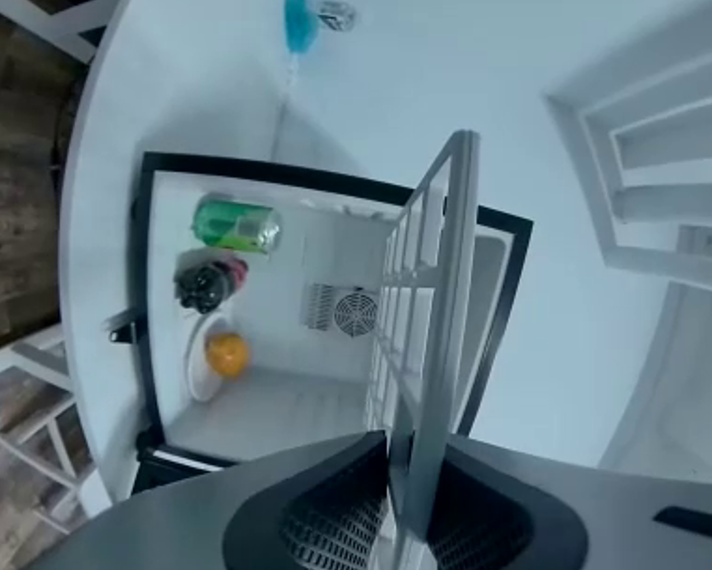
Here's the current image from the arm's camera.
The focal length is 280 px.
camera depth of the point at (335, 473) - 7.4 cm.
camera depth of the point at (441, 385) - 7.6 cm.
camera depth of the point at (174, 326) - 35.4 cm.
camera depth of the point at (331, 49) - 66.8 cm.
camera depth of the point at (511, 404) - 86.8 cm.
